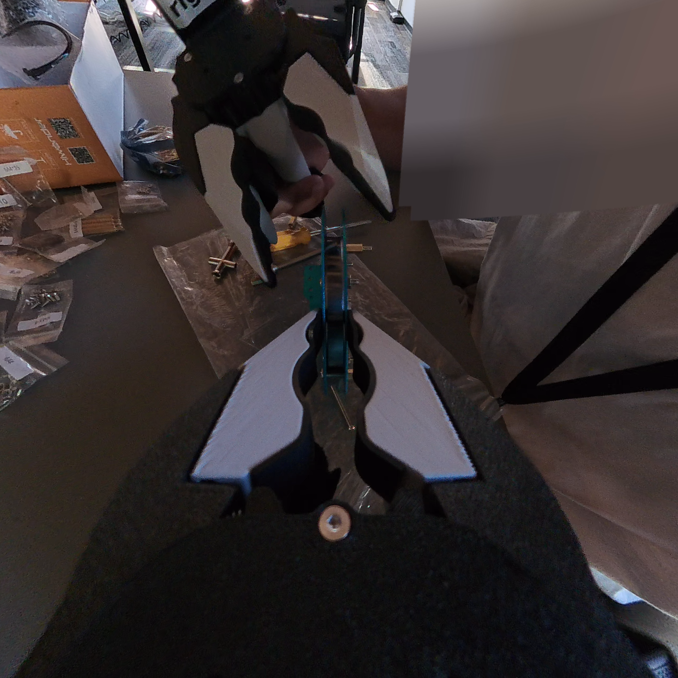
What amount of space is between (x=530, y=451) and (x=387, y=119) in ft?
1.202

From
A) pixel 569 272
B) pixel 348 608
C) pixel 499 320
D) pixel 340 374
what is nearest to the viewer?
pixel 348 608

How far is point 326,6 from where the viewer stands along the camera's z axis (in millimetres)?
1566

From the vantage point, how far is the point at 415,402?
3.22 inches

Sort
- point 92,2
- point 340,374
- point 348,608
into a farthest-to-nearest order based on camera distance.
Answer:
point 92,2 → point 340,374 → point 348,608

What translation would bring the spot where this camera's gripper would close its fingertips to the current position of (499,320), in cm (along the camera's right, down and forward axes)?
(15.0, -0.3, 11.3)

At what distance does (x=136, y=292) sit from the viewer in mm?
254

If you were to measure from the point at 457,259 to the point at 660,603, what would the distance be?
39.4 centimetres

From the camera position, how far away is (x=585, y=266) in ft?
0.622

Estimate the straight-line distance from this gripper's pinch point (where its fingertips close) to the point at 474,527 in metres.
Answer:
0.113

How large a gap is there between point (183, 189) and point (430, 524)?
1.333ft

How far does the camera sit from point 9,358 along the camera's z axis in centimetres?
20.2

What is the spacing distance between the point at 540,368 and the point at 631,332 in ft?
0.193

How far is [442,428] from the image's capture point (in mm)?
74

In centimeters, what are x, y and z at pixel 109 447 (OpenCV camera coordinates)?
(-15.1, 7.2, 18.8)

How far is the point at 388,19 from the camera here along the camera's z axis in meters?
3.645

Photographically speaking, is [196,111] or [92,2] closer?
[196,111]

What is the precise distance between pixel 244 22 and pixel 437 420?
0.234m

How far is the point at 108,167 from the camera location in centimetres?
31.3

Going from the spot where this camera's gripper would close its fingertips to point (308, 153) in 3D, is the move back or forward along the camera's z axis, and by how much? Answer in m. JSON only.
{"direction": "forward", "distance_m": 0.058}

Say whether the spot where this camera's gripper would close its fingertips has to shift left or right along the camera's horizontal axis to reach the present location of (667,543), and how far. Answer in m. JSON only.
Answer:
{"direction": "right", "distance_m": 0.199}

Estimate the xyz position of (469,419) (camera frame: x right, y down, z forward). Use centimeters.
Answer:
(3.5, 2.2, 7.7)

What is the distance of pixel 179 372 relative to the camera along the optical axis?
0.720 ft

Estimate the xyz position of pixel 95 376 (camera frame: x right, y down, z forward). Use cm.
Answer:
(-18.1, 2.8, 21.1)

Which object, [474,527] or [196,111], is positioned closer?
[474,527]

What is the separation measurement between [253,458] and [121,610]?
3.0 centimetres
